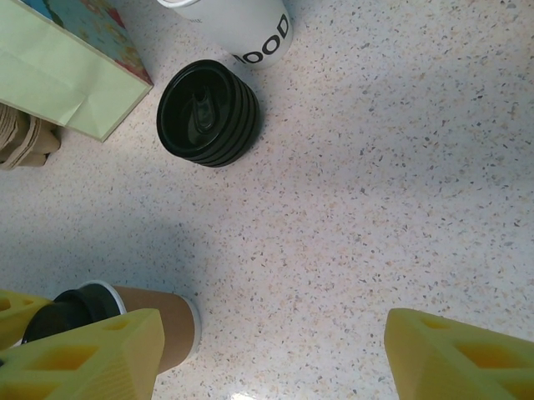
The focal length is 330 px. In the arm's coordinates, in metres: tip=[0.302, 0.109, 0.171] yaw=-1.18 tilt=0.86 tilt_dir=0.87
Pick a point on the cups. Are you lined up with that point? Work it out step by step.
Cups: at (242, 25)
Where the gripper would land if lowered straight down: (382, 307)
Offset right in the image ≈ -0.075 m
Offset up in the image ≈ 0.225 m
Image right, in the arm's axes = (cos(yaw), sin(yaw)) = (cos(-1.18), sin(-1.18)) = (0.381, -0.925)
Image up, in the arm's axes = (-sin(yaw), cos(yaw)) = (0.925, 0.381)
Move = offset right × image right + offset up × image up = -0.075 × (0.381, -0.925) + 0.225 × (0.925, 0.381) = (0.180, 0.155) m
New position = tip + move = (0.302, 0.109) + (0.180, 0.155) = (0.482, 0.264) m
Distance to move = √(0.180² + 0.155²) = 0.238 m
Lined up (within 0.02 m)? 0.238 ≥ 0.02, so no
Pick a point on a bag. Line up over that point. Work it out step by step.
Bag: at (58, 75)
Where the gripper would land if lowered straight down: (382, 307)
Offset right in the image ≈ -0.295 m
Offset up in the image ≈ 0.243 m
Image right, in the arm's axes = (cos(yaw), sin(yaw)) = (cos(-1.18), sin(-1.18)) = (0.381, -0.925)
Image up, in the arm's axes = (-sin(yaw), cos(yaw)) = (0.925, 0.381)
Move = offset right × image right + offset up × image up = -0.295 × (0.381, -0.925) + 0.243 × (0.925, 0.381) = (0.112, 0.365) m
New position = tip + move = (0.302, 0.109) + (0.112, 0.365) = (0.414, 0.474) m
Distance to move = √(0.112² + 0.365²) = 0.382 m
Lined up before the move (within 0.02 m)? 0.382 ≥ 0.02, so no
